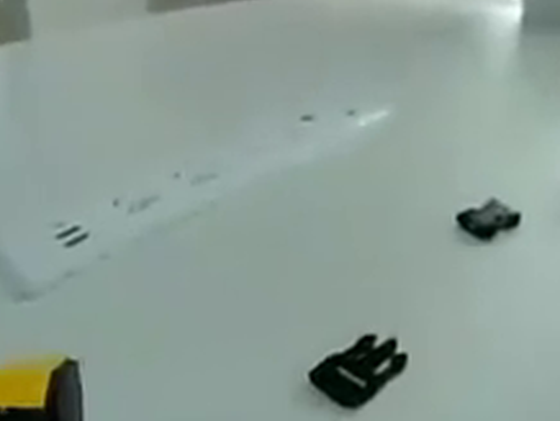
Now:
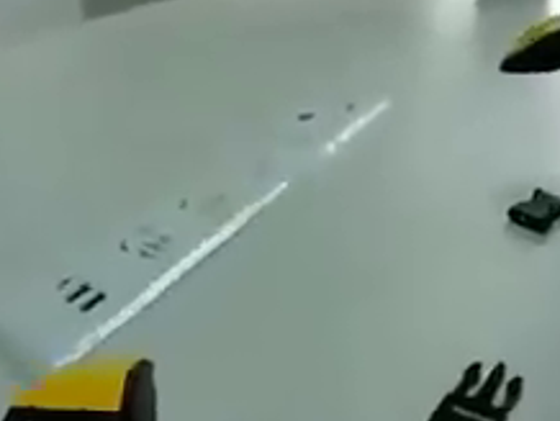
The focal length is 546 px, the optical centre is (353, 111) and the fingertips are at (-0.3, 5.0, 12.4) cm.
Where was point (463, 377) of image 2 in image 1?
[356, 344]
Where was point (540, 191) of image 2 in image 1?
[497, 201]
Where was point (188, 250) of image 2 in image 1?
[172, 212]
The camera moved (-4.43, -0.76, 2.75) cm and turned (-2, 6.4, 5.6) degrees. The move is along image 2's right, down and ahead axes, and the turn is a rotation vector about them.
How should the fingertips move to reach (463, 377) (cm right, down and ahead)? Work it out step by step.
Match in image 1: (356, 344)
Lens distortion: significant, but it mostly cancels in the depth
Without the rotation = (356, 344) rotated by (2, -6.4, -5.6) degrees = (317, 324)
Disparity in x = 317 - 463 = -146 px
Pixels from centre = 317 - 353 = -36 px
Depth = (focal length * move right - pixels from centre * move ahead) / disparity = (546 * (-4.43) - (-36) * 2.75) / (-146) = (-2418.78 - (-99)) / (-146) = -2319.78 / (-146) = 15.9 cm
Right of the camera: about 3.6 cm
Down from the camera: about 8.6 cm
Offset = (right, down, depth) - fingertips = (3.6, 8.6, 15.9) - (-0.3, 5.0, 12.4) = (3.9, 3.6, 3.5) cm
Between the fingers? no
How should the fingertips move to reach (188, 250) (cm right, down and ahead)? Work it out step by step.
Match in image 1: (172, 212)
Lens distortion: significant, but it mostly cancels in the depth
Without the rotation = (172, 212) rotated by (2, -6.4, -5.6) degrees = (113, 217)
Disparity in x = 113 - 188 = -75 px
Pixels from centre = 113 - 353 = -240 px
Depth = (focal length * move right - pixels from centre * move ahead) / disparity = (546 * (-4.43) - (-240) * 2.75) / (-75) = (-2418.78 - (-660)) / (-75) = -1758.78 / (-75) = 23.5 cm
Right of the camera: about -7.5 cm
Down from the camera: about 6.3 cm
Offset = (right, down, depth) - fingertips = (-7.5, 6.3, 23.5) - (-0.3, 5.0, 12.4) = (-7.2, 1.3, 11.1) cm
Between the fingers? no
